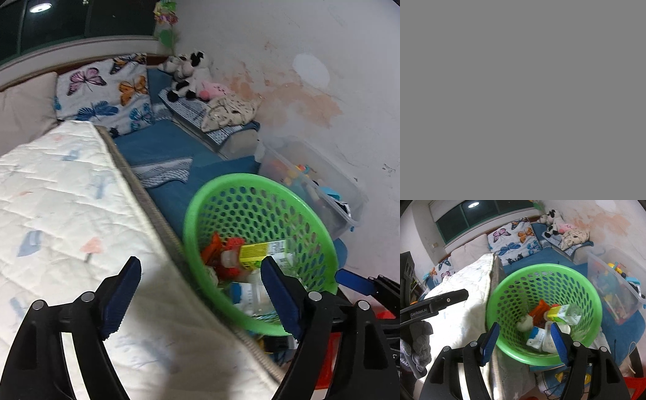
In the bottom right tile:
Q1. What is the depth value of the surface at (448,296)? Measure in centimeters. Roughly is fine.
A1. Approximately 11 centimeters.

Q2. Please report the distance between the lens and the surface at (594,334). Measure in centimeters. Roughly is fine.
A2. Approximately 14 centimeters.

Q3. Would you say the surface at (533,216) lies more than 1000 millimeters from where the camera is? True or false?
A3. True.

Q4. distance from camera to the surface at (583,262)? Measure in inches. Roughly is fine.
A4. Approximately 28 inches.

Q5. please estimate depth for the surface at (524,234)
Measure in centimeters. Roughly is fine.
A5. Approximately 97 centimeters.

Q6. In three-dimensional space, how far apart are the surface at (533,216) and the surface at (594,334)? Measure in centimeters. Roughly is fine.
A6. Approximately 209 centimeters.

